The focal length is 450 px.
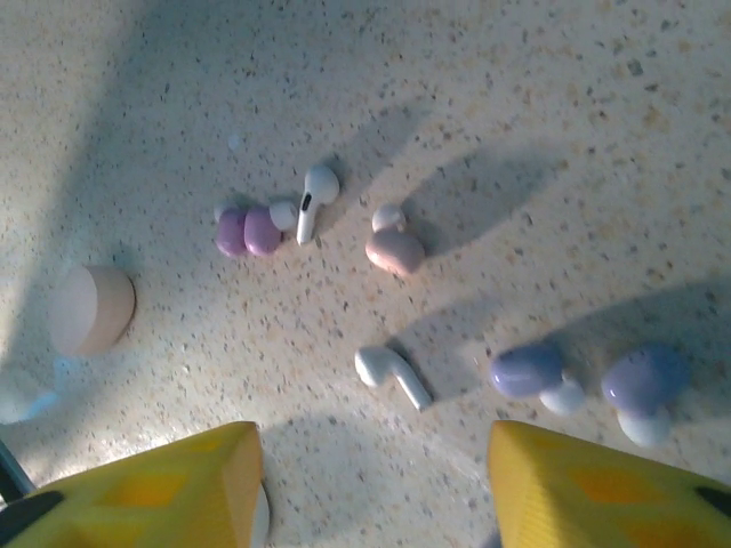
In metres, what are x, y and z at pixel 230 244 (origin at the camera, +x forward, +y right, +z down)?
(0.198, -0.061, -0.015)

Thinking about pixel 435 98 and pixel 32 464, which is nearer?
pixel 435 98

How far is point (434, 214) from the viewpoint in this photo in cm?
16.1

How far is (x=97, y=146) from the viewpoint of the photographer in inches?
10.96

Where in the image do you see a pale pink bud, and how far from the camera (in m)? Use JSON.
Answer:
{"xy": [395, 251], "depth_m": 0.155}

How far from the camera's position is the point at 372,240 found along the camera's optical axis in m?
0.160

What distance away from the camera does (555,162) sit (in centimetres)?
14.0

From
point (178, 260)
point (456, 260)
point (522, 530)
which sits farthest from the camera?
point (178, 260)

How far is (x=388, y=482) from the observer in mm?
171

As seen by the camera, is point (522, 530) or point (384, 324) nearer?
point (522, 530)

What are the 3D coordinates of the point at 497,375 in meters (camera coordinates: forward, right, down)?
(0.138, 0.040, 0.030)

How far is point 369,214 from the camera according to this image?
176 millimetres

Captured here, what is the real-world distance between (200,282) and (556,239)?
17.0cm

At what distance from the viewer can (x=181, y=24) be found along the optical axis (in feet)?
0.772

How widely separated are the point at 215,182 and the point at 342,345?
0.351 ft

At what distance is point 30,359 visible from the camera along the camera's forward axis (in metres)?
0.327

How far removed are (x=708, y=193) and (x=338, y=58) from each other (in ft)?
0.457

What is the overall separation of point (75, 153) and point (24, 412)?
198 mm

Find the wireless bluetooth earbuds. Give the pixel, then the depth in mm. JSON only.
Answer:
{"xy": [376, 364], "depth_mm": 163}
